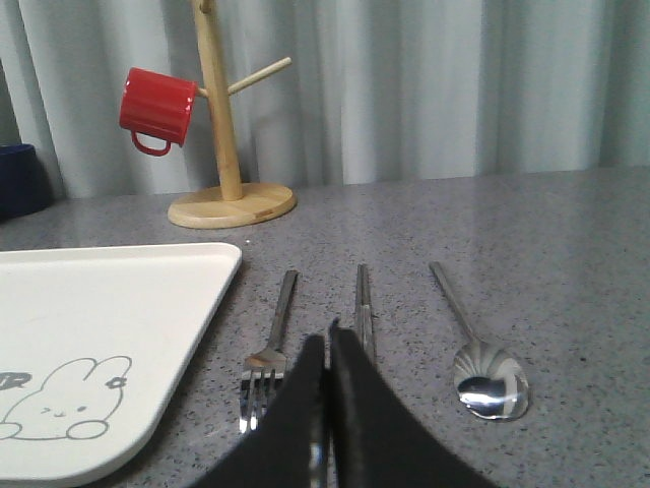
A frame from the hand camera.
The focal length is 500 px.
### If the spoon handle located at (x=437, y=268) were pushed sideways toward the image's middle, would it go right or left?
left

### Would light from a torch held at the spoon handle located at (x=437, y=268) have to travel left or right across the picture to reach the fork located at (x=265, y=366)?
left

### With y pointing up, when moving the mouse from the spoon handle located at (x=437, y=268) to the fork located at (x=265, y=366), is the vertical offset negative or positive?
negative

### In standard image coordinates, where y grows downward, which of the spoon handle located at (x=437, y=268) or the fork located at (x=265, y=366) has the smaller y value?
the spoon handle

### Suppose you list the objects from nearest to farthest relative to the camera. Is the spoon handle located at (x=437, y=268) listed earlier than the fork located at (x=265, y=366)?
no

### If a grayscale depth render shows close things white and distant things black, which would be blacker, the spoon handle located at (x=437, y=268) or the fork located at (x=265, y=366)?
the spoon handle

